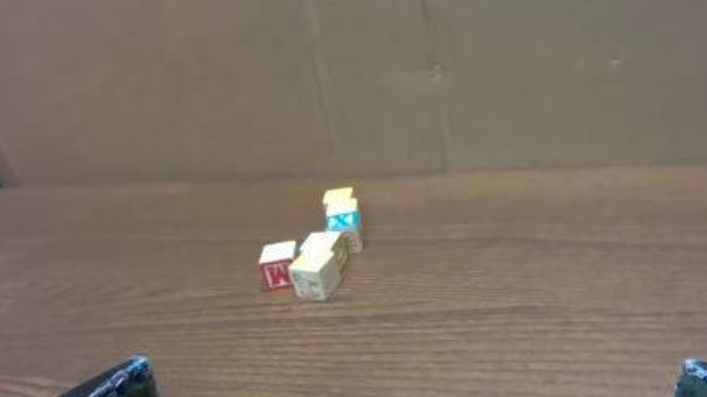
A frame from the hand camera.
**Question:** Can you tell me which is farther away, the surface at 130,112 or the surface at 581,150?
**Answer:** surface at 130,112

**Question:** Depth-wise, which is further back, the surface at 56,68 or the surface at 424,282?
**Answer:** surface at 56,68

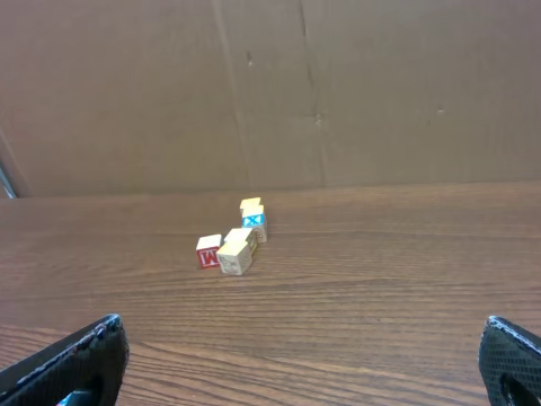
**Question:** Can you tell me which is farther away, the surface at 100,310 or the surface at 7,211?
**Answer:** surface at 7,211

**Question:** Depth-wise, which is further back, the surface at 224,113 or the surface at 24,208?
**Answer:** surface at 24,208

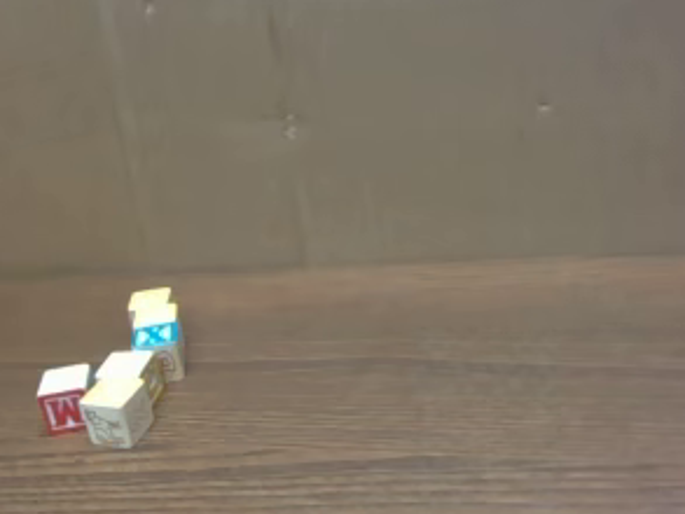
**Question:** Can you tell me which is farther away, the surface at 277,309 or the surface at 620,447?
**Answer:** surface at 277,309

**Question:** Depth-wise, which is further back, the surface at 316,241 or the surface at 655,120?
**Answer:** surface at 316,241

